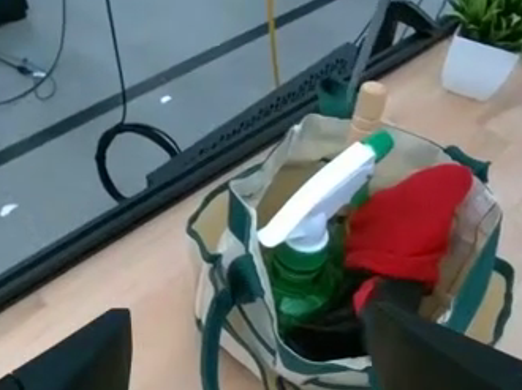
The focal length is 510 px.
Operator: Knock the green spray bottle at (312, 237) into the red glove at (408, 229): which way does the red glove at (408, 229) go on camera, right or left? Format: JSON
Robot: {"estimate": "right"}
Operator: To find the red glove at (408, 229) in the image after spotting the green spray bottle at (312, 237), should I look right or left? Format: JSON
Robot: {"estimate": "right"}
